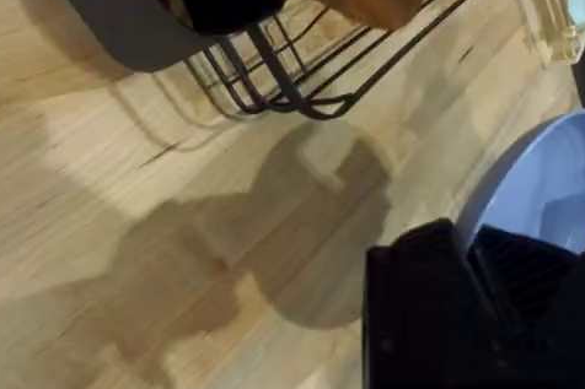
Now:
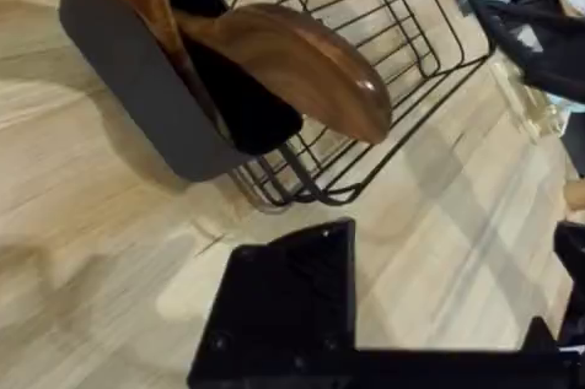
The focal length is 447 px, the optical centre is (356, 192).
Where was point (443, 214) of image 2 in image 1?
[440, 137]
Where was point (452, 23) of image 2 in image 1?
out of view
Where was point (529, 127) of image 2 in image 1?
[541, 48]
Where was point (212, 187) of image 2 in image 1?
[164, 81]
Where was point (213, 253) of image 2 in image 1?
[164, 164]
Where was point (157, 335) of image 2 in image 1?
[89, 260]
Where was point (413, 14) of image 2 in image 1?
out of view
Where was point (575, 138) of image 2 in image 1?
[581, 70]
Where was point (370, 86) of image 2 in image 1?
out of view
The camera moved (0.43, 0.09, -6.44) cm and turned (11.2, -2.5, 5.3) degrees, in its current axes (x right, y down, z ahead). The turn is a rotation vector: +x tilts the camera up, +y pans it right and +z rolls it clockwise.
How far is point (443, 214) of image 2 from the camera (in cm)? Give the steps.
Same point in image 1: (440, 137)
Lens distortion: small
Without the rotation = (440, 137) rotated by (-11.2, 2.5, -5.3) degrees = (458, 216)
Parallax in x = 458 - 443 = 15 px
Pixels from centre = 458 - 356 = 102 px
Depth = (focal length * move right - pixels from centre * move ahead) / parallax = (447 * 0.43 - 102 * (-6.44)) / 15 = (192.21 - (-656.88)) / 15 = 849.09 / 15 = 56.6 cm
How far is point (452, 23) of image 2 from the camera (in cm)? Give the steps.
Same point in image 1: out of view, so can't triangulate
Estimated depth: about 72.0 cm
